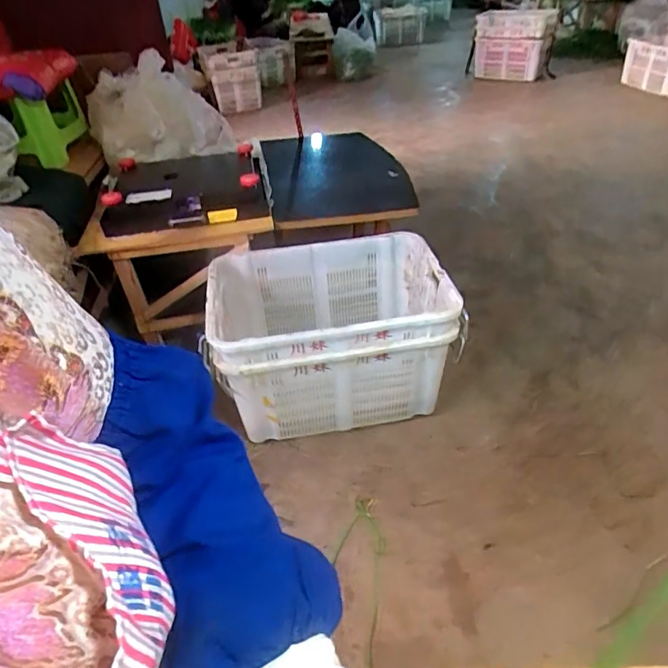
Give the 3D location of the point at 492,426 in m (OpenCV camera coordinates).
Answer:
(0.503, 0.295, 1.587)

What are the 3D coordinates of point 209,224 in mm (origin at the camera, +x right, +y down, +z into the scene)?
(-386, -341, 1553)

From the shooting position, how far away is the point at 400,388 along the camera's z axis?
1490 millimetres

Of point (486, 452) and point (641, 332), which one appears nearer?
point (486, 452)

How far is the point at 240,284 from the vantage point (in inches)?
63.73

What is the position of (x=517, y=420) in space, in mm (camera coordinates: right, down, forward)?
(584, 274, 1585)

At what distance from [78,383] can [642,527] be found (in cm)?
143.7

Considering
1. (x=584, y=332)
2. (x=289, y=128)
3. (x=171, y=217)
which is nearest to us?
(x=171, y=217)

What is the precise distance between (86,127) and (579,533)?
2182mm

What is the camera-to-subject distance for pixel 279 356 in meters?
1.313

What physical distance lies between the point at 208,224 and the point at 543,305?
1.217 metres

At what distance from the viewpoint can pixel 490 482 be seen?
1444mm

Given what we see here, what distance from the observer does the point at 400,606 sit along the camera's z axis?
116.9 cm

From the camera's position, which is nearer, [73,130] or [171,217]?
[171,217]

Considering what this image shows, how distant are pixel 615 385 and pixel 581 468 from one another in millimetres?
365

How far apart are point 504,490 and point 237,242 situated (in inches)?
42.60

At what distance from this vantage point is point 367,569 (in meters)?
1.257

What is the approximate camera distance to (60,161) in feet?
6.250

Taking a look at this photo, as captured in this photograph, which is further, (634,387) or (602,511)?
(634,387)

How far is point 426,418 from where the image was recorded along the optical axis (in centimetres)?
160.6

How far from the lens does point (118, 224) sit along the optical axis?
157.3 cm

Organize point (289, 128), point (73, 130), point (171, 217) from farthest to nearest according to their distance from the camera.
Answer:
point (289, 128) → point (73, 130) → point (171, 217)

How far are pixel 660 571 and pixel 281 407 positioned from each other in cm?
102.8
